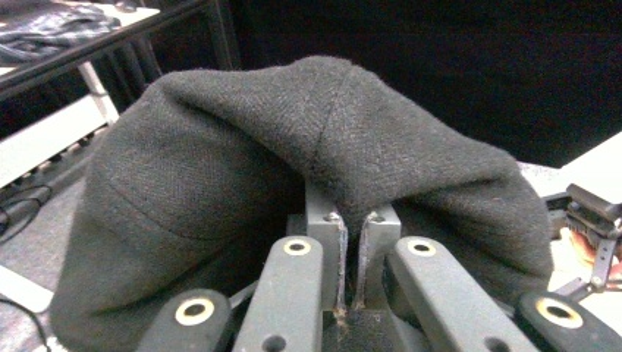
How far does the camera sit from the spot at (452, 78)? Reply in plain English.
=> From the look of it, the spot at (452, 78) is 1.176 m from the camera.
Is the spot at (222, 21) nearer to the camera than the spot at (295, 282), or the other way round? Reply in plain English.
=> Comparing how far the spot at (295, 282) and the spot at (222, 21) are from the camera, the nearer is the spot at (295, 282).
Report the point-to-point distance between the spot at (511, 135) and the spot at (295, 282). Reply in plain English.
=> The distance of the spot at (511, 135) from the spot at (295, 282) is about 1.395 m.
For the spot at (201, 40) and the spot at (511, 135), how much farther from the camera is the first? Reply in plain English.
=> Relative to the camera, the spot at (201, 40) is deeper than the spot at (511, 135) by 0.207 m.
What distance separates the spot at (402, 156) from the camera? Reply in plain English.
=> The spot at (402, 156) is at a depth of 0.082 m.
Distance from the spot at (222, 21) to the spot at (402, 156)? Reply in plain English.
=> The segment joining the spot at (402, 156) and the spot at (222, 21) has a length of 1.395 m.
The spot at (201, 40) to the spot at (452, 78), how far? Reply in plain English.
=> In the real scene, the spot at (201, 40) and the spot at (452, 78) are separated by 1.072 m, point to point.
how far away is the spot at (550, 110) from the camera in this shot
Reply in plain English.
=> From the lens, the spot at (550, 110) is about 1.095 m away.
